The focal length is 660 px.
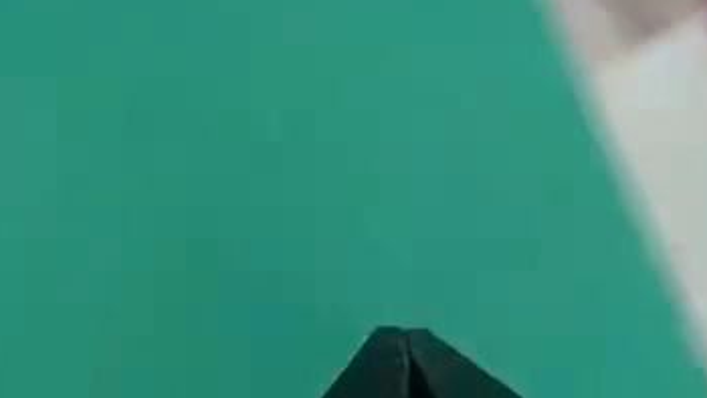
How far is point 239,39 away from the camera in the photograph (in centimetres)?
15.8

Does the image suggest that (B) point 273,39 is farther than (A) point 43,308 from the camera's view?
Yes

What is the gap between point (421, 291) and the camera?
0.15 meters

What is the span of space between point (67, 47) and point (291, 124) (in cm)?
5.5

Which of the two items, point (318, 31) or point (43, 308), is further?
point (318, 31)

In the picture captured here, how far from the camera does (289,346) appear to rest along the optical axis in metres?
0.14

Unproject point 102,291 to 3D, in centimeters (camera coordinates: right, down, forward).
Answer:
(-5.4, 2.0, 14.0)

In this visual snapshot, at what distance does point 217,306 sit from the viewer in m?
0.14

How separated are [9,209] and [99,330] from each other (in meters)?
0.03

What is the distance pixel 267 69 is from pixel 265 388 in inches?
2.88

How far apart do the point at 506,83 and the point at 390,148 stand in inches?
1.30

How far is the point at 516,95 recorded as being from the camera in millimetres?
161

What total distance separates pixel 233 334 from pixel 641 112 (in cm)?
11.2

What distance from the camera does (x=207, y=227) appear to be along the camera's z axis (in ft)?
0.48

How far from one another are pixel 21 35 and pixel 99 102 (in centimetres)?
2.5

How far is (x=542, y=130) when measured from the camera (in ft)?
0.52

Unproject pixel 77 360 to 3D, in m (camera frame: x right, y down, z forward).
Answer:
(-0.058, 0.034, 0.136)

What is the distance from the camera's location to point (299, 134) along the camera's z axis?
15.3 cm

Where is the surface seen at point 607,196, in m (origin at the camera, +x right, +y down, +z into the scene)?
(0.060, 0.000, 0.157)

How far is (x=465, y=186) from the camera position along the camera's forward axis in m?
0.15
